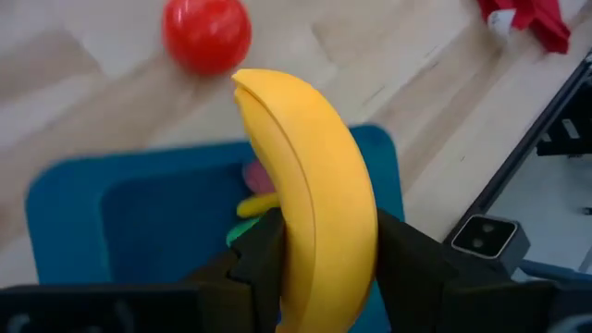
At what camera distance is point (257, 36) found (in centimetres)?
24.9

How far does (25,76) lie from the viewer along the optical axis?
0.614ft

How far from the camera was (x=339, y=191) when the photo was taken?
8.7 centimetres

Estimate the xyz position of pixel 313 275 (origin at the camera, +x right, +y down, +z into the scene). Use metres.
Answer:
(0.004, 0.029, 0.084)

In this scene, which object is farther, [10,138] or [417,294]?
[10,138]

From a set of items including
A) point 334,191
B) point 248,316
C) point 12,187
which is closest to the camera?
point 248,316

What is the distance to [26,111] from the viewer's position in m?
0.186

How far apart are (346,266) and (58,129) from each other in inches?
8.22

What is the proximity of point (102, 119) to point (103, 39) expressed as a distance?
2.22 inches

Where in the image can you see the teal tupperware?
(129,213)

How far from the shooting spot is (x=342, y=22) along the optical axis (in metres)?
0.291

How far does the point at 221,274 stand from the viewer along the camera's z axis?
6.1cm

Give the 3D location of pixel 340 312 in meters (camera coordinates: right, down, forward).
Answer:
(0.012, 0.042, 0.088)

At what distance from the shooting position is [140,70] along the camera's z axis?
0.706ft

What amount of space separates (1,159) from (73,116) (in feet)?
0.151

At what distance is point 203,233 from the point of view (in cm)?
18.9

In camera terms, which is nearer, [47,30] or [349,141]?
[349,141]

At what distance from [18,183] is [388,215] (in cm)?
22.1

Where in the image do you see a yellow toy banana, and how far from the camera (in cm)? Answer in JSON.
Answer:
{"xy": [314, 185], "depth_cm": 8.6}
